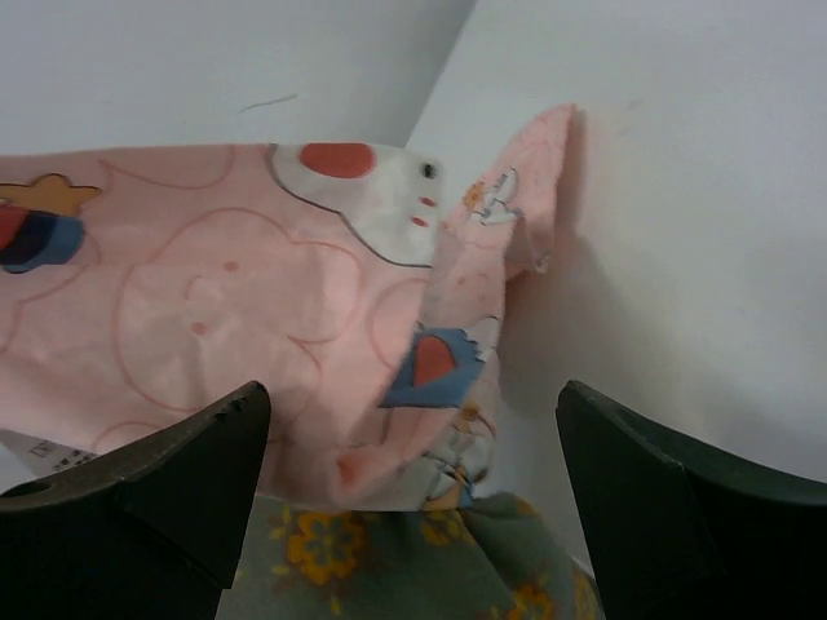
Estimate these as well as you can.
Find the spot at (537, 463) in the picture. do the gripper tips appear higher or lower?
The gripper tips are higher in the picture.
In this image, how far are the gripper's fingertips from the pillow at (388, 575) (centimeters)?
About 5.4 cm from the pillow at (388, 575).
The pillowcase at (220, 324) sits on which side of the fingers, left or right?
Left for the pillowcase at (220, 324).
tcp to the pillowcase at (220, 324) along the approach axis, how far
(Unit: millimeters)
Roughly 19 mm ahead of the tips.
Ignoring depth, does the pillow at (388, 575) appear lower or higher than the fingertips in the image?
In the image, the pillow at (388, 575) appears lower than the fingertips.
